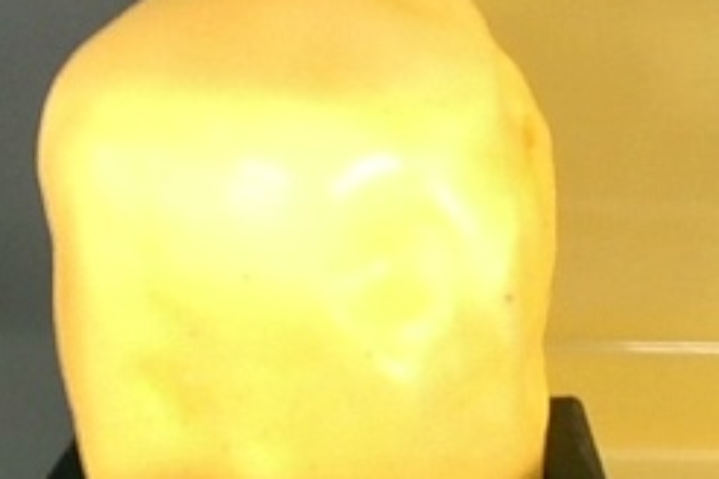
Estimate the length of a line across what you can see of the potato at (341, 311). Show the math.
True size ~ 5.7 cm
Endpoints: (56, 341), (547, 291)
Apparent size = sqrt((547 - 56)**2 + (341 - 291)**2) = 494 px
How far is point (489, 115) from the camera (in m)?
0.121
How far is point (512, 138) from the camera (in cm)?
12.5
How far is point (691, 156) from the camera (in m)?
0.270
